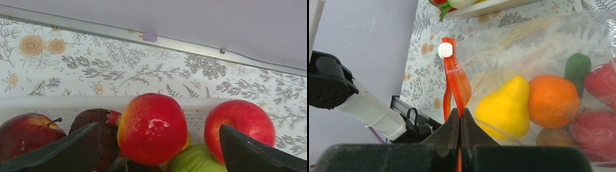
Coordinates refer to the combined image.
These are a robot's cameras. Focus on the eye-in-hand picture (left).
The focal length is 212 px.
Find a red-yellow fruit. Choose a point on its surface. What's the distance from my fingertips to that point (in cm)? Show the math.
Where the fingertips would meet: at (159, 129), depth ≈ 14.9 cm
Red-yellow fruit: at (151, 127), depth ≈ 19.6 cm
Forward = object depth − fingertip depth = 19.6 − 14.9 = 4.7 cm
Right of the fingertips ≈ -0.7 cm
Down from the fingertips ≈ 0.4 cm
Straight-line distance = √(forward² + right² + down²) = √(4.7² + (-0.7)² + 0.4²) = 4.8 cm
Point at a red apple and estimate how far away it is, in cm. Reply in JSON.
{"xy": [237, 123], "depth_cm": 21.9}
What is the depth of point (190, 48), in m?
0.415
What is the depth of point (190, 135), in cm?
29.6
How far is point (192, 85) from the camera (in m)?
0.384
